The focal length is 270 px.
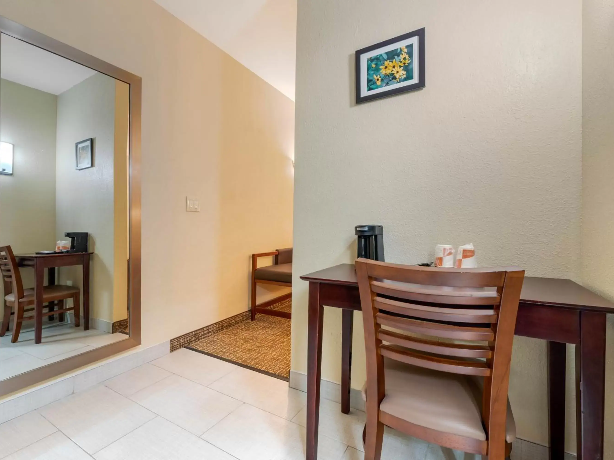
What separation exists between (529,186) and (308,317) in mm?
1117

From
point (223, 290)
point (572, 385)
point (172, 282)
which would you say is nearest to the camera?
point (572, 385)

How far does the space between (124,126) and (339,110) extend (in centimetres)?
150

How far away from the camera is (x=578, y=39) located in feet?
3.59

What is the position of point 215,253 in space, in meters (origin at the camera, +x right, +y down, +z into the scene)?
(-0.88, 0.23, 2.64)

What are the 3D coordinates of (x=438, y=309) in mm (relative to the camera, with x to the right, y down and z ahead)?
(369, 224, 755)

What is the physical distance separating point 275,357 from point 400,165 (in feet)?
5.55

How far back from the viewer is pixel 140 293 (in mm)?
1992

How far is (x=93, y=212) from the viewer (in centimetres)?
182

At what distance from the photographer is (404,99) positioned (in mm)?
1446

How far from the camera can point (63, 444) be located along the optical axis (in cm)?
126

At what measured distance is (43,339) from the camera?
5.29ft

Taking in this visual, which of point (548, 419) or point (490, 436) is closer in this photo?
point (490, 436)

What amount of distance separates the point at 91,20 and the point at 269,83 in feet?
6.21

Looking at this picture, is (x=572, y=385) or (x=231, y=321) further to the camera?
(x=231, y=321)

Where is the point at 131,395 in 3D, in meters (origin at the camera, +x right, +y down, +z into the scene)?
(-1.06, 0.99, 1.64)

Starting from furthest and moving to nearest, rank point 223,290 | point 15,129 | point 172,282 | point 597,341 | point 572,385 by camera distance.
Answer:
point 223,290, point 172,282, point 15,129, point 572,385, point 597,341

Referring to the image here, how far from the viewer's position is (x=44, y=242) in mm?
1622

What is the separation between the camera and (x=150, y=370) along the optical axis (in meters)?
1.93

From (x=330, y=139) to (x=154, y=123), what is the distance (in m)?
1.39

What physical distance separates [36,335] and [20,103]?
129 centimetres

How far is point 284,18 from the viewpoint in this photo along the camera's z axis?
2266 mm

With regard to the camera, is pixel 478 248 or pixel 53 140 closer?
pixel 478 248
